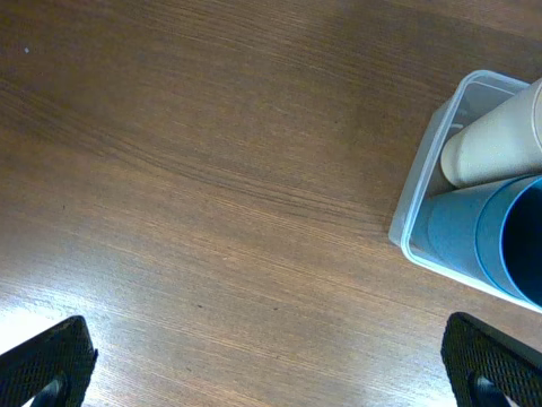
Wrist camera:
Prompt: Depth estimate for point [38, 34], please.
Response: 18.0 in.

Prompt: Depth of point [312, 383] from the viewer?
Response: 17.0 in.

Prompt: Estimate depth: point [305, 16].
Response: 17.2 in.

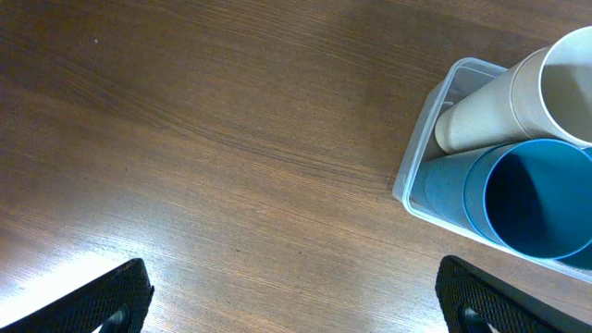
Prompt: Depth estimate for point [272, 318], please.
Response: 17.2 in.

Prompt: Depth of point [73, 81] from the viewer?
Response: 18.1 in.

Prompt: Estimate depth: point [287, 74].
Response: 17.3 in.

